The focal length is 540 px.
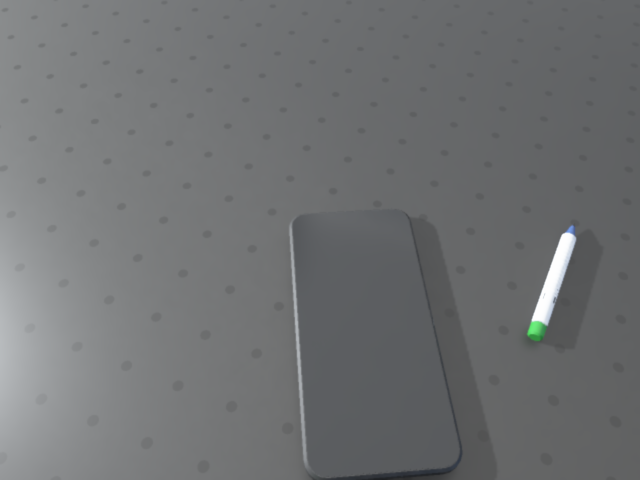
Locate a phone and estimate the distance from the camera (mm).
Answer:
(368, 351), 286 mm

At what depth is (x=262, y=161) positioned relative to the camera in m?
0.376

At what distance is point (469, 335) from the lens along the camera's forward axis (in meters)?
0.301

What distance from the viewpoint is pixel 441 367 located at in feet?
0.924

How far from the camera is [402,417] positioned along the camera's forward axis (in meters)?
0.266

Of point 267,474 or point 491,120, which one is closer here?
point 267,474

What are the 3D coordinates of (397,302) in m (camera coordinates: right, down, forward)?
(0.044, 0.035, 0.303)

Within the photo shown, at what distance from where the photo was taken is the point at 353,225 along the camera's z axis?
0.334 metres

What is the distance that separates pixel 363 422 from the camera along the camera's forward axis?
264mm

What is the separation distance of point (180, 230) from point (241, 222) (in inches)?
1.51

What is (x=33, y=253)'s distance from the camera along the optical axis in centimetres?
32.9

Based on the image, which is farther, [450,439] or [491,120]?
[491,120]

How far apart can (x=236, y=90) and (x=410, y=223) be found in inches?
7.11

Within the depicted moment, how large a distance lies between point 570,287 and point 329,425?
167 millimetres

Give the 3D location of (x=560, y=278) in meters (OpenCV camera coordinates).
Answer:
(0.140, 0.022, 0.315)

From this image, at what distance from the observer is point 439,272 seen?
32.5 cm

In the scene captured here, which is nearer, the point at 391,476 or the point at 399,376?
the point at 391,476

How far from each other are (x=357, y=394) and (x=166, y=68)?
30.4cm
